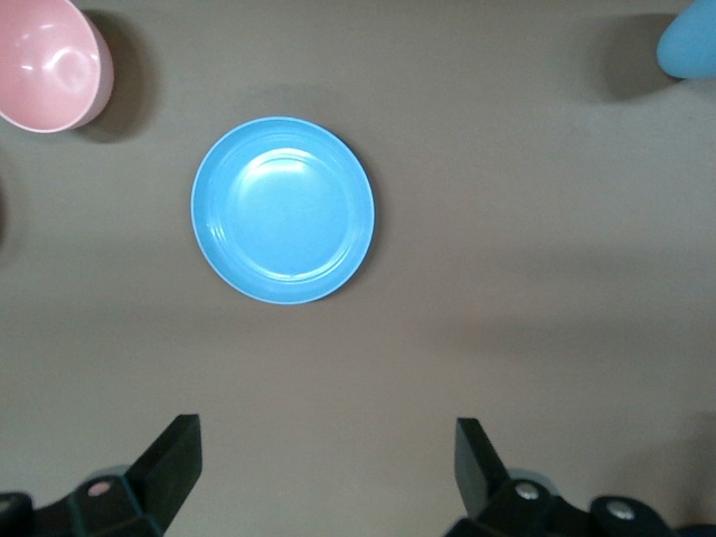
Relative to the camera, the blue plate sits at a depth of 477 mm.
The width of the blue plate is 201 mm.
